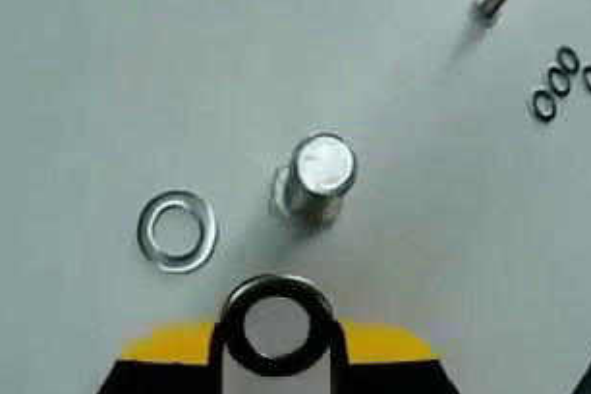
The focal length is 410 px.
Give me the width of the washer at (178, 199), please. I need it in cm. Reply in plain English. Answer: The breadth of the washer at (178, 199) is about 3.6 cm.
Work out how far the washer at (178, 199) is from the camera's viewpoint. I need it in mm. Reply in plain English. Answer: The estimated depth of the washer at (178, 199) from the camera is 178 mm.
